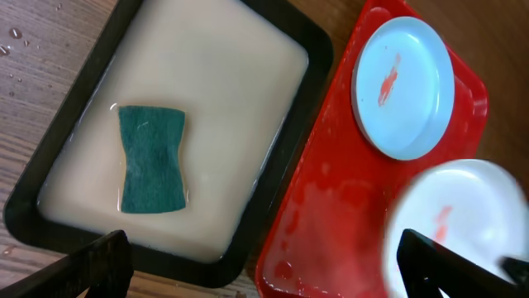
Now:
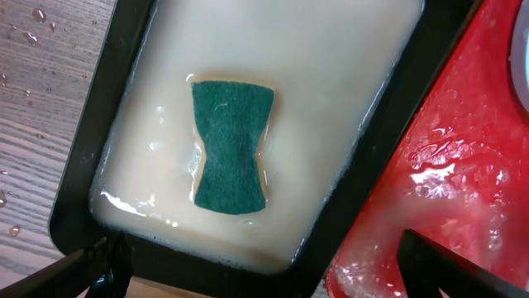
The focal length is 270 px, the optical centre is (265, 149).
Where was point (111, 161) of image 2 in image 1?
[63, 160]
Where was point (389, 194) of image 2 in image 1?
[292, 198]
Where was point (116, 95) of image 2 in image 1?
[79, 103]
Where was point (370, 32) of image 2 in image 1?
[275, 81]
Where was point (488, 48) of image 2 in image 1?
[346, 100]
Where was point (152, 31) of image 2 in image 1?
[117, 59]
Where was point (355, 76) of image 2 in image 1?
[266, 109]
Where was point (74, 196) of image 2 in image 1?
[23, 187]
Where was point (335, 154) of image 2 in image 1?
[252, 164]
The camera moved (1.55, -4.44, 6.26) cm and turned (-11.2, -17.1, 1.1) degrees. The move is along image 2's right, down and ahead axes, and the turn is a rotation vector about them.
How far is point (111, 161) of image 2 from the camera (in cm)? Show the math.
Same point in image 1: (63, 160)
Lens distortion: small
With the camera's turn undone = (63, 160) rotated by (11.2, 17.1, -1.1) degrees = (167, 112)
Disparity in x = 167 - 111 = 56 px
Pixels from centre = 167 - 265 = -98 px
Depth = (focal length * move right - pixels from centre * move ahead) / disparity = (270 * 1.55 - (-98) * 6.26) / 56 = (418.5 - (-613.48)) / 56 = 1031.98 / 56 = 18.4 cm
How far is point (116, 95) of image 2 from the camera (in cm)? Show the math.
Same point in image 1: (79, 103)
Lens distortion: small
With the camera's turn undone = (79, 103) rotated by (11.2, 17.1, -1.1) degrees = (173, 59)
Disparity in x = 173 - 116 = 57 px
Pixels from centre = 173 - 265 = -92 px
Depth = (focal length * move right - pixels from centre * move ahead) / disparity = (270 * 1.55 - (-92) * 6.26) / 57 = (418.5 - (-575.92)) / 57 = 994.42 / 57 = 17.4 cm
